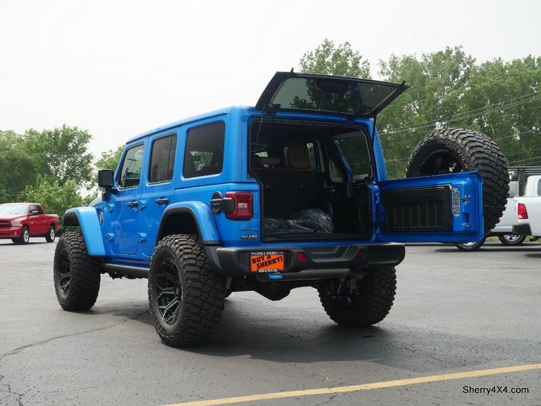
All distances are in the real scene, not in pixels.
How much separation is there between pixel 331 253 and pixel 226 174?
1160 mm

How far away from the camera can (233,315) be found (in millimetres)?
7898

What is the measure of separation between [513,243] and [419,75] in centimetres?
5333

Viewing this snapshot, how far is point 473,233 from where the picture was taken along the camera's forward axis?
540cm

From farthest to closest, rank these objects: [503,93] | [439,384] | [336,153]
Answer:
[503,93], [336,153], [439,384]

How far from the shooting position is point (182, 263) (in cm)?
561

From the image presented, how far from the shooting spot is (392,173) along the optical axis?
6812cm

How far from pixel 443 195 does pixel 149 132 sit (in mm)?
3300

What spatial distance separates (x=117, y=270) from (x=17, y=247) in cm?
1910

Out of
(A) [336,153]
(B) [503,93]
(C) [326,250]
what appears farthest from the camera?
(B) [503,93]

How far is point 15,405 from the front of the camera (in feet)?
13.4

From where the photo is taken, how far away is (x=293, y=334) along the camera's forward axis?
6.54 m

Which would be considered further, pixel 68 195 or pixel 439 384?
pixel 68 195

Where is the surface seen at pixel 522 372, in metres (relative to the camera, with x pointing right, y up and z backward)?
(1.87, -1.26, -4.79)

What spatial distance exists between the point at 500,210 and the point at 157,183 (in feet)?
11.1

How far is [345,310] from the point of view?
6.94 m

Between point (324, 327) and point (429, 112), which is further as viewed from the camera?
point (429, 112)

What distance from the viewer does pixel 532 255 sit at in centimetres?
1662

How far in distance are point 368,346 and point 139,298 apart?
15.2ft

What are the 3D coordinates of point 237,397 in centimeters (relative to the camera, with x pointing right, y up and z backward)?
(-21, -127, -423)

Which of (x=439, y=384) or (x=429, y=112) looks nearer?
(x=439, y=384)

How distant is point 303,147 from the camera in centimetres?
678

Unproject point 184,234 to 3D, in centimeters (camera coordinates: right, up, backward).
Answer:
(-80, -29, -599)
